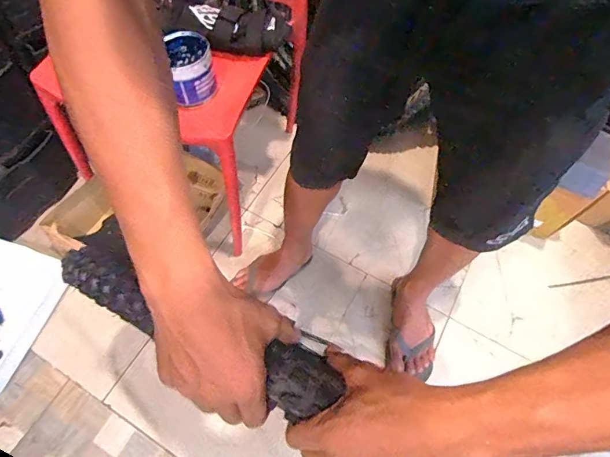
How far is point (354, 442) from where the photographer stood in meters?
0.313

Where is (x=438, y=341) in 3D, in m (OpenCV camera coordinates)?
(0.324, 0.277, 1.051)

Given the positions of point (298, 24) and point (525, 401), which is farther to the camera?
point (298, 24)

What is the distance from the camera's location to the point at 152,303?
29.0cm

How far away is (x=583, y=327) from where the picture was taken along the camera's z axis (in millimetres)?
1134

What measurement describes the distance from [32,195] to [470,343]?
3.870ft

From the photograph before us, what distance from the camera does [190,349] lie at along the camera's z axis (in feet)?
0.980

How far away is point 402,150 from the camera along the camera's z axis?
1305 mm

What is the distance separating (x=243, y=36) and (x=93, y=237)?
26.27 inches

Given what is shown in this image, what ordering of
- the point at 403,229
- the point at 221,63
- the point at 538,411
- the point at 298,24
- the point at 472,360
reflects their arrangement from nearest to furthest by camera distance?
the point at 538,411 → the point at 221,63 → the point at 298,24 → the point at 472,360 → the point at 403,229

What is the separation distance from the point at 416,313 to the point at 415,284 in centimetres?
10.8

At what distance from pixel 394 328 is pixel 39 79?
916mm

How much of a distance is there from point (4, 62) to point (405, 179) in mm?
1041

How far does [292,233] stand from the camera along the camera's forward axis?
0.929 m

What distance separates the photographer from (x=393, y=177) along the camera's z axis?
1264 mm

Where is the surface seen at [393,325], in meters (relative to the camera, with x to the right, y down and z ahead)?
(0.208, 0.232, 1.011)

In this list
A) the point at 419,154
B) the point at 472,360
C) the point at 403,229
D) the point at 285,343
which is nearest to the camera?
the point at 285,343

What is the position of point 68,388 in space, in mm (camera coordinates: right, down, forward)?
(-538, 364, 900)

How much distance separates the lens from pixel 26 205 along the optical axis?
103.0 cm

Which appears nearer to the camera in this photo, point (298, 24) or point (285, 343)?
point (285, 343)

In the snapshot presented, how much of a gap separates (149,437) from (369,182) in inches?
34.07

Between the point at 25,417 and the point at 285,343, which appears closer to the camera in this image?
the point at 285,343

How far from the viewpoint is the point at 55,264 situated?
0.963 m
